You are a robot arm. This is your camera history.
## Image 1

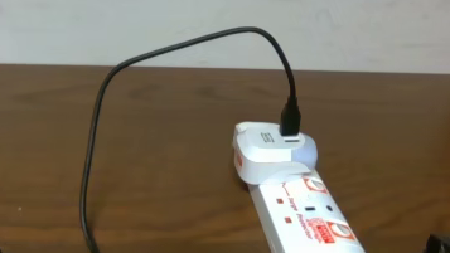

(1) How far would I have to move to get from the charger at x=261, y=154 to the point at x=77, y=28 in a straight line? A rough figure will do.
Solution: Around 366 millimeters.
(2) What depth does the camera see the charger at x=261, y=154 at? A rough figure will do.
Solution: Close to 349 millimeters.
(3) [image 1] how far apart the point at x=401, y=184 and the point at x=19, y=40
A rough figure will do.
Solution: Around 524 millimeters, point to point.
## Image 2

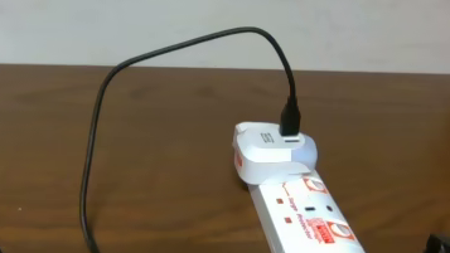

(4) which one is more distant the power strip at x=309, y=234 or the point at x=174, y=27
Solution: That's the point at x=174, y=27.
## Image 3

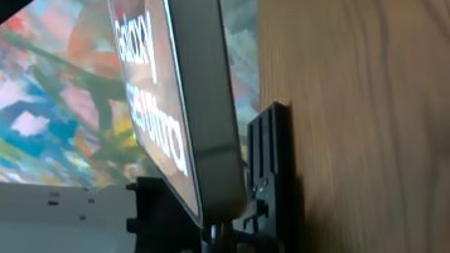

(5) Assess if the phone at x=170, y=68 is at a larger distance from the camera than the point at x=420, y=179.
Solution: no
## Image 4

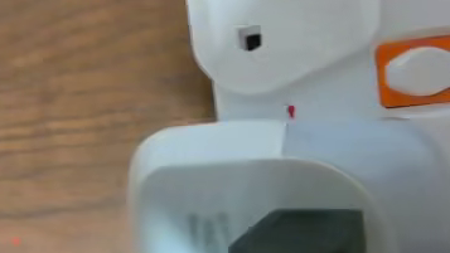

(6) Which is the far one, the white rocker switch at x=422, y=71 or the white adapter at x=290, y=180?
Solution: The white rocker switch, I'd say.
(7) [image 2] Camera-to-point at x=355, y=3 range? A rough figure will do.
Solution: Its depth is about 610 millimeters.
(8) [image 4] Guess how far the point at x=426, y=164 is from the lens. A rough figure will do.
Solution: Somewhere near 73 millimeters.
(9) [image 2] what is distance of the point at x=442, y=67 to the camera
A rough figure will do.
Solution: It's 688 millimeters away.
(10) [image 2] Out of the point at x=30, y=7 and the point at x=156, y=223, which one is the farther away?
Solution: It's the point at x=30, y=7.
